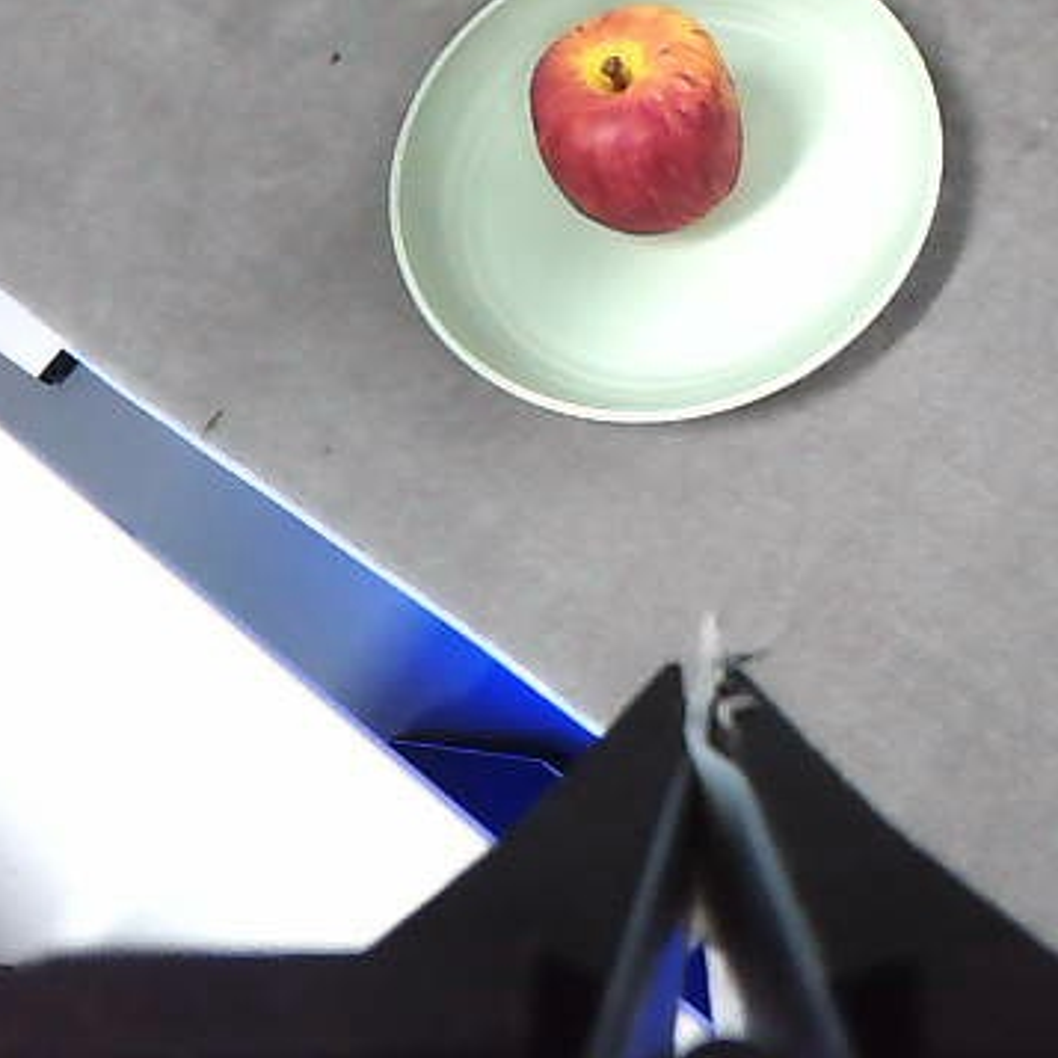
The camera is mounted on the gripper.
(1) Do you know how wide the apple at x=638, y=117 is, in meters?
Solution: 0.068 m.
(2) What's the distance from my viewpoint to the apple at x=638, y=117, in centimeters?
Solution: 42.9 cm.
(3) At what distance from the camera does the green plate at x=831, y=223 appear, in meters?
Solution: 0.475 m.
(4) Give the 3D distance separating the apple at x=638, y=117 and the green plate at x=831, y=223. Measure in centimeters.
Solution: 8.5 cm.
